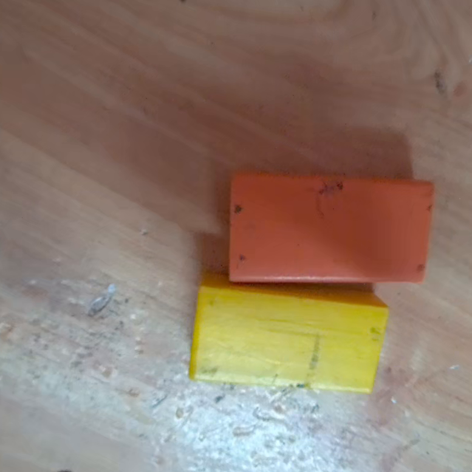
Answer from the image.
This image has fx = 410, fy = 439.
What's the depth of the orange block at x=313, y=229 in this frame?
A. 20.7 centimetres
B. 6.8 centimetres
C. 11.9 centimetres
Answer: C. 11.9 centimetres
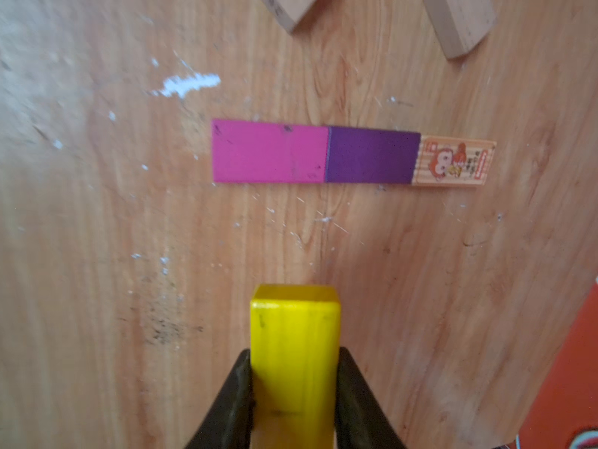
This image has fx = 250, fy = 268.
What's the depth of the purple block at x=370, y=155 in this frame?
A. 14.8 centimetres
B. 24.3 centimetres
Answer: A. 14.8 centimetres
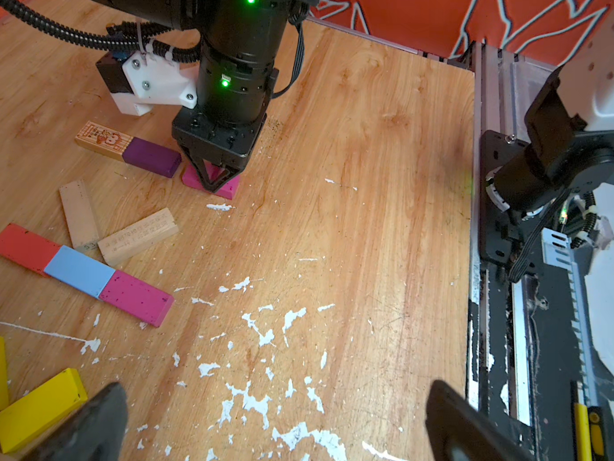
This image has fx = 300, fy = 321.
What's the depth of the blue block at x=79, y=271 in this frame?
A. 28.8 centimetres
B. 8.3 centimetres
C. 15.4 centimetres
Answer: A. 28.8 centimetres
